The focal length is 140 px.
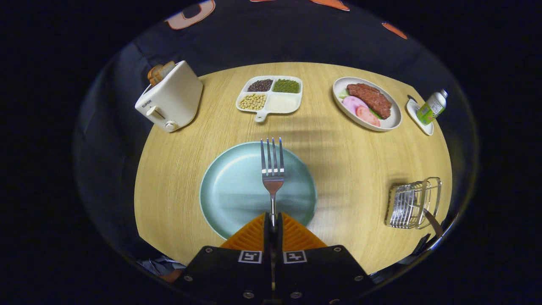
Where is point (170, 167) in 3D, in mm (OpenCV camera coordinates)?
(-279, 31, 300)

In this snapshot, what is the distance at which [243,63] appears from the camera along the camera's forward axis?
48.5cm

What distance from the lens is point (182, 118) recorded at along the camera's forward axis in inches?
11.94

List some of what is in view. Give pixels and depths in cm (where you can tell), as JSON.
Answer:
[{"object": "round pale-blue plate", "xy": [230, 191], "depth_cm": 25.0}, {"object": "cream toaster", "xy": [171, 99], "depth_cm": 23.1}, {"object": "small bottle", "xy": [432, 106]}, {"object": "chrome wire cutlery holder", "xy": [413, 203]}, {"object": "polished steel fork", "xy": [273, 171]}]

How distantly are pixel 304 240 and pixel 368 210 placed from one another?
0.656ft

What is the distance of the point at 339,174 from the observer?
241mm

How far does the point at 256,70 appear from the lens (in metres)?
0.412

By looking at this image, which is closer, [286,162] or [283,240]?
[283,240]

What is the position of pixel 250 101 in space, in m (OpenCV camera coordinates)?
(-0.062, -0.171, 0.332)

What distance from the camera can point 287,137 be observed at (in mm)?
289

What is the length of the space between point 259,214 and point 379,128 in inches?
12.72

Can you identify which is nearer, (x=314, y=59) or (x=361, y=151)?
(x=361, y=151)

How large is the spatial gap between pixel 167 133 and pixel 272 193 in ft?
1.408

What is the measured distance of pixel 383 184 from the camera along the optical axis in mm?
213

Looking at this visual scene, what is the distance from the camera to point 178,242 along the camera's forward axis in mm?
221

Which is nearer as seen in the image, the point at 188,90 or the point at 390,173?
the point at 390,173

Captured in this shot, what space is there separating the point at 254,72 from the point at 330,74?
0.869ft

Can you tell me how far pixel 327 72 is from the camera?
36.1cm
